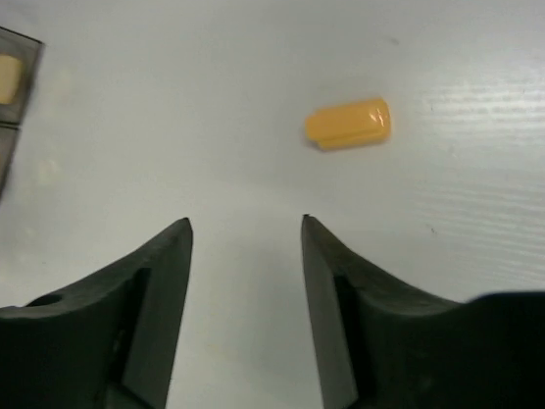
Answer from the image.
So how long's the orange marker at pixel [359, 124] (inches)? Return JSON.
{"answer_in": 1.8}
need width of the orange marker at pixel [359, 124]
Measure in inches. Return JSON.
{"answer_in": 0.9}
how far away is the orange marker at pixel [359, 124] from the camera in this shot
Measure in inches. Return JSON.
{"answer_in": 8.3}
